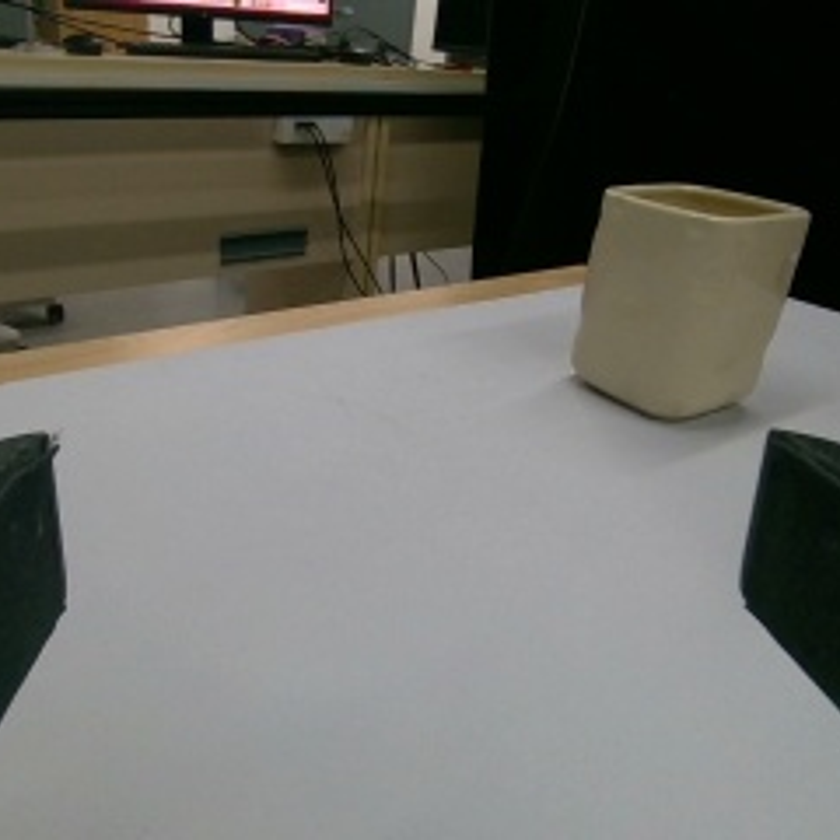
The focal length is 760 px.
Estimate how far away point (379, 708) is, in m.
0.220
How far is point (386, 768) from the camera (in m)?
0.202
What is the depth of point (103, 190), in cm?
141.0
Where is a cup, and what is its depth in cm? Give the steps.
Location: (698, 246)
Edge pixels: (584, 278), (775, 323)
Apparent size = sqrt((775 - 584)**2 + (323 - 278)**2) = 196 px
Real size ~ 9.7 cm
Depth = focal length * real size / apparent size = 760 * 9.7 / 196 = 37.6 cm
